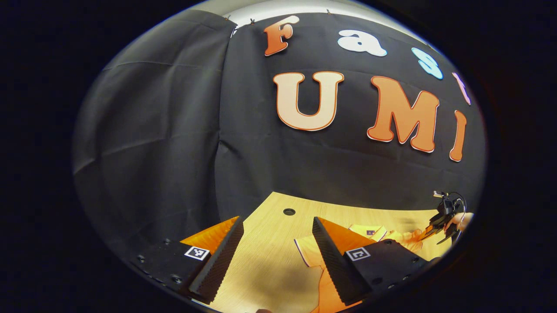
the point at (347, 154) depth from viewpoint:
52 centimeters
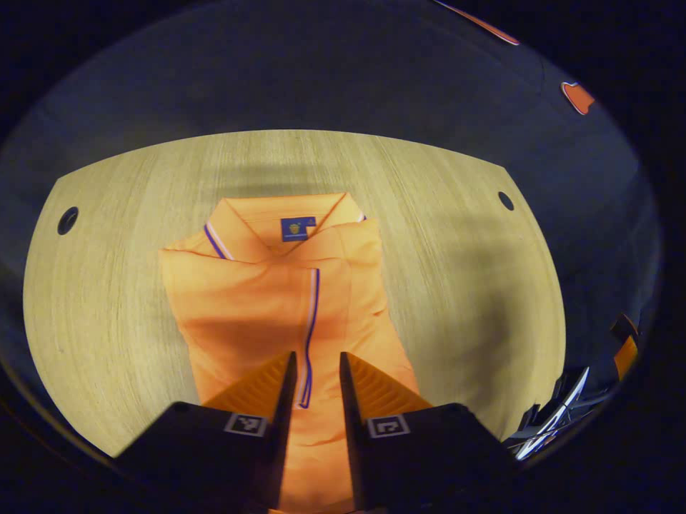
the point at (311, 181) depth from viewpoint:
29 centimeters
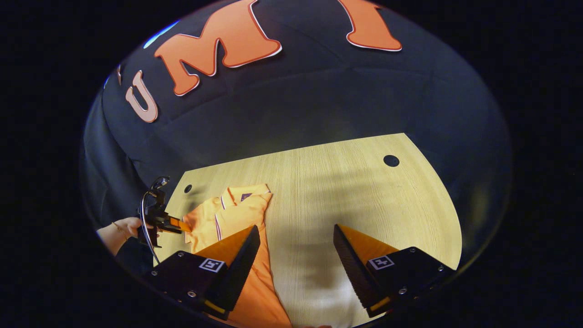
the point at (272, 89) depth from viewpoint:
33 centimeters
